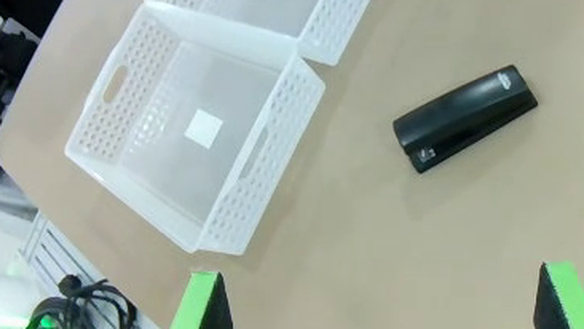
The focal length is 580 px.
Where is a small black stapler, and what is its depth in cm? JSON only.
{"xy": [445, 125], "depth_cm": 45.8}
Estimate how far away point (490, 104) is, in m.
0.452
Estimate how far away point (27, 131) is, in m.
0.863
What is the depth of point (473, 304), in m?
0.435
